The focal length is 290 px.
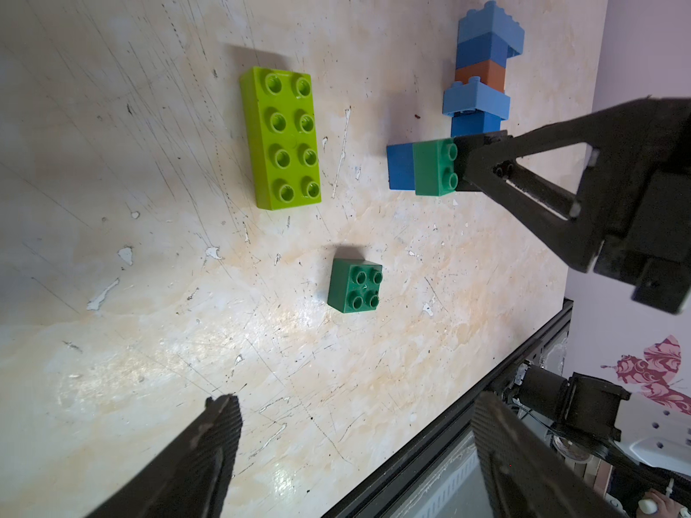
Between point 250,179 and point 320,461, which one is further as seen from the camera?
point 320,461

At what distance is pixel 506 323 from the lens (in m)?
0.434

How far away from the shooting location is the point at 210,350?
0.161 m

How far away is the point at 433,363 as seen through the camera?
12.45 inches

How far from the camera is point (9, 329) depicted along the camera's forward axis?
0.369ft

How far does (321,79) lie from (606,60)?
70.3 cm

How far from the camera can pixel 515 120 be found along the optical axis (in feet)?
1.140

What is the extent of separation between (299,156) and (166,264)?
0.269 feet

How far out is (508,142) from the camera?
0.148m

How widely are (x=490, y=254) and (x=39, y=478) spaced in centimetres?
40.0

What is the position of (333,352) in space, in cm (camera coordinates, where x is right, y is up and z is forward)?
(-0.9, -6.5, 22.0)

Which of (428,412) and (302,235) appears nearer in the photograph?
(302,235)

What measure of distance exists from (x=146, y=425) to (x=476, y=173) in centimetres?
21.6

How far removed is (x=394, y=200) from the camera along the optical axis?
234 mm

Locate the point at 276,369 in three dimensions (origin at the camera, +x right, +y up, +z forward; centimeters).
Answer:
(-4.4, -6.6, 19.0)

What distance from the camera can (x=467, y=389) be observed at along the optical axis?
38.1 centimetres

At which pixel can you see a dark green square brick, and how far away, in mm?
[355, 284], 196 mm

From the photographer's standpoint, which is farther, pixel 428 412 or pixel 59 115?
pixel 428 412
